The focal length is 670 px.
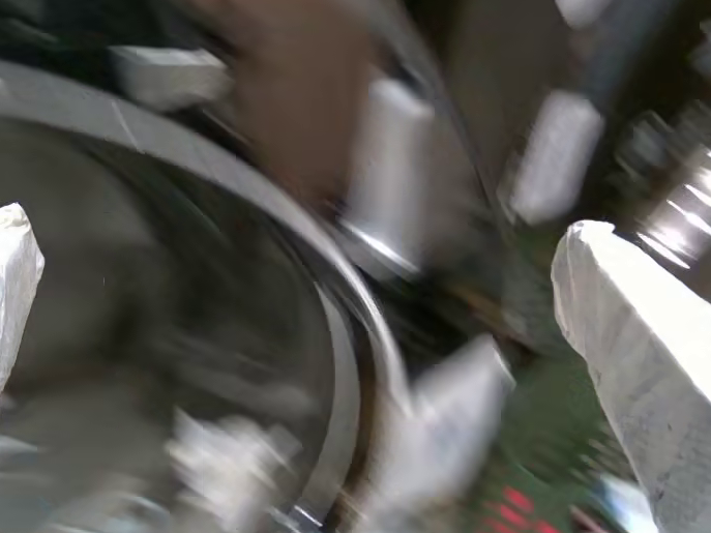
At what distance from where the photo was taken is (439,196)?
544 mm

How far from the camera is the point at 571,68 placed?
56.6 cm

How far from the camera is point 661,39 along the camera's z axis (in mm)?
673

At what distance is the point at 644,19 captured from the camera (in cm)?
61.5

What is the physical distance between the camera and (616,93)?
0.65 meters

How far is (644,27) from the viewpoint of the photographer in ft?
2.04

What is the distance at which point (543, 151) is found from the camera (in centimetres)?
59.6

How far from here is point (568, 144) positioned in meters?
0.63

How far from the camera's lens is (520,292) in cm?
70.1
